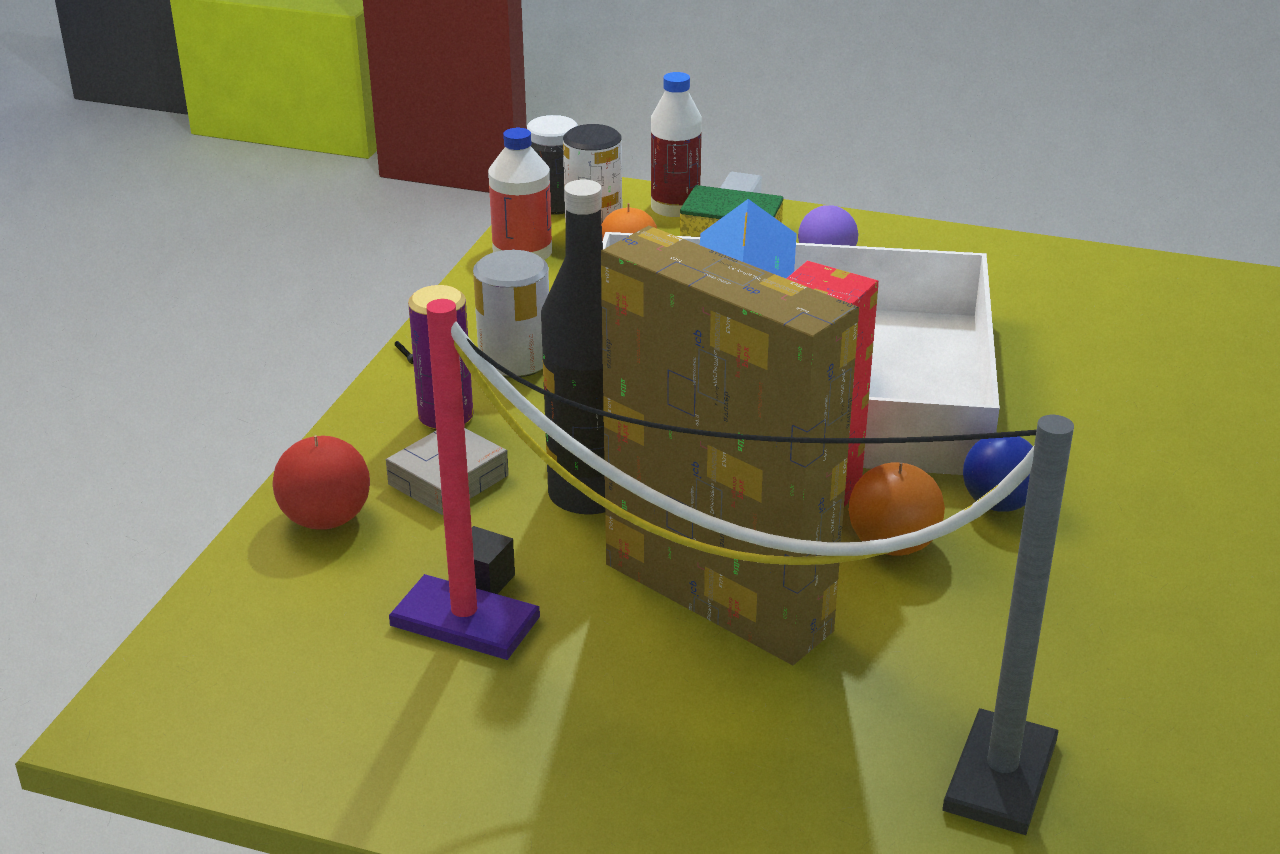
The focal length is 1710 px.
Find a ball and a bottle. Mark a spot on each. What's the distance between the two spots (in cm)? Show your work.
Ball: pixel (828, 227), depth ≈ 186.6 cm
Bottle: pixel (520, 197), depth ≈ 186.8 cm
Difference in the image plane ≈ 33.9 cm
Depth difference = 186.8 - 186.6 = 0.2 cm
Total distance = sqrt(difference in the image plane^2 + depth difference^2) = sqrt(33.9^2 + 0.2^2) = 33.9 cm
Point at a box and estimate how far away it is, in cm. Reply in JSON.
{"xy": [423, 469], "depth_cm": 152.6}
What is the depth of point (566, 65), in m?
4.556
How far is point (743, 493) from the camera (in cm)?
130.0
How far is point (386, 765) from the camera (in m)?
1.258
